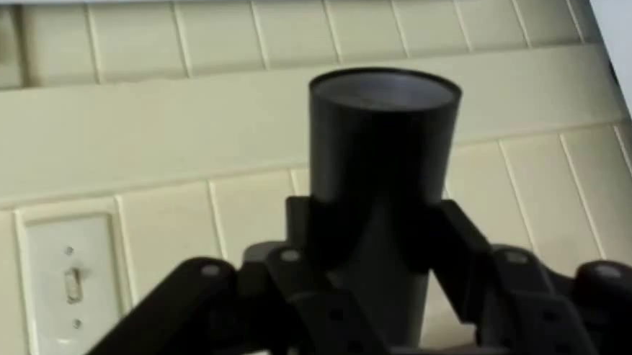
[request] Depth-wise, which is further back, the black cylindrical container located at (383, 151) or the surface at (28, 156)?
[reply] surface at (28, 156)
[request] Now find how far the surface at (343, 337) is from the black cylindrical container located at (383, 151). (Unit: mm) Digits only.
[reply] 56
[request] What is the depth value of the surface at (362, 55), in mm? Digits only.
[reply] 535
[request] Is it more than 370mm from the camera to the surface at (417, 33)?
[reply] yes
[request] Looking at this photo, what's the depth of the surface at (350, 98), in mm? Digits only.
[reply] 144
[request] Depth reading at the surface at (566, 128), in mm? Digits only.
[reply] 579
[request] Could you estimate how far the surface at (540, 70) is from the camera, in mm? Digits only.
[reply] 581
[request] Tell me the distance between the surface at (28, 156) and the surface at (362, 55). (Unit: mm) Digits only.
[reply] 322
